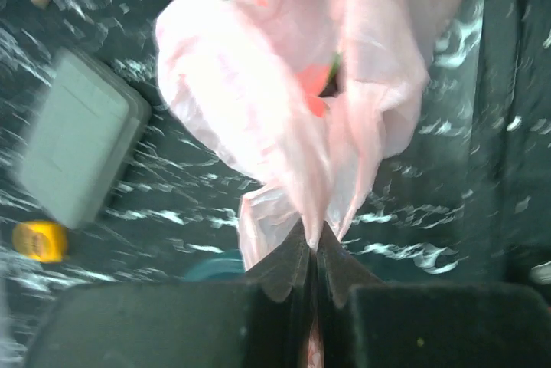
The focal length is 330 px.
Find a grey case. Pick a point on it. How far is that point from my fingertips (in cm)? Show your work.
Where the fingertips would meet: at (313, 226), depth ≈ 14.9 cm
Grey case: at (89, 124), depth ≈ 39.0 cm
Ahead = object depth − fingertip depth = 39.0 − 14.9 = 24.1 cm
Right of the fingertips ≈ -27.1 cm
Down from the fingertips ≈ -9.2 cm
Distance = √(ahead² + right² + down²) = √(24.1² + (-27.1)² + (-9.2)²) = 37.4 cm
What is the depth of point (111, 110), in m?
0.379
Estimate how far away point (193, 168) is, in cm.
41.2
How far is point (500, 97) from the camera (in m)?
0.311
